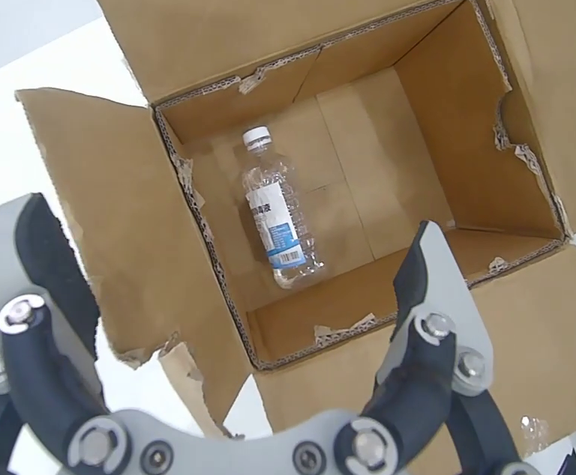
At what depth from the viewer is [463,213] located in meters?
0.460

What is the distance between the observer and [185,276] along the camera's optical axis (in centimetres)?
24.5

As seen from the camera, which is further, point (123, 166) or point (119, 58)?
point (119, 58)

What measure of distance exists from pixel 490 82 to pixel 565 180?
0.108 meters

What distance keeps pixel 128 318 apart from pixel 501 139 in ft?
1.164

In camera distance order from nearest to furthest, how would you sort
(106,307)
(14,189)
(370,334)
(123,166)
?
(106,307), (123,166), (370,334), (14,189)

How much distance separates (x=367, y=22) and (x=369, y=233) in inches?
9.83

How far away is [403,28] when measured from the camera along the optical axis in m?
0.328

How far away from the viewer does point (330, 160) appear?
45.6 cm

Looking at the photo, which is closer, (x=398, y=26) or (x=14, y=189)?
(x=398, y=26)

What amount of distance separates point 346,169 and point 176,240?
27.5 cm

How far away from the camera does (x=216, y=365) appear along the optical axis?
0.245 m

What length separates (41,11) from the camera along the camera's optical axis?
907 millimetres

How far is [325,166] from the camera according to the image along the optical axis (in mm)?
456

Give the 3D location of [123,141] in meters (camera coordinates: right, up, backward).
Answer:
(-0.109, 0.064, -0.223)

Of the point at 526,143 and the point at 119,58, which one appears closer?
the point at 526,143

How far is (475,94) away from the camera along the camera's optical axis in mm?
356

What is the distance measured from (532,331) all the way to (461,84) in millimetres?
236

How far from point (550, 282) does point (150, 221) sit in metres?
0.325

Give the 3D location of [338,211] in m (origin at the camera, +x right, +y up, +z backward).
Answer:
(0.063, 0.033, -0.462)

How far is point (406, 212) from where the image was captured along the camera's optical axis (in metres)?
0.474

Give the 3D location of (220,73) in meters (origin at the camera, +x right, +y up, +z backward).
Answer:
(-0.054, 0.132, -0.275)

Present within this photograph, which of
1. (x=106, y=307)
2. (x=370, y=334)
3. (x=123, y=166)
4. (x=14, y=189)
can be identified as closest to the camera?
(x=106, y=307)
